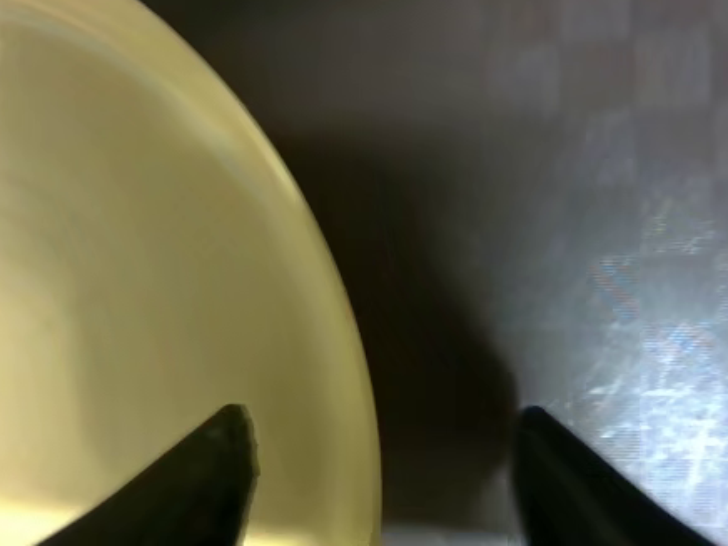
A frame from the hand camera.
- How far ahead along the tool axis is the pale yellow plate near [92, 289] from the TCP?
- 0.021m
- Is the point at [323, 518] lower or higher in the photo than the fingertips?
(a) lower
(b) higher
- (a)
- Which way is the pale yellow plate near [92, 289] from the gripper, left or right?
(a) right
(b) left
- (b)
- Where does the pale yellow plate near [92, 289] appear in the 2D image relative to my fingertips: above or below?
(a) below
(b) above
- (b)
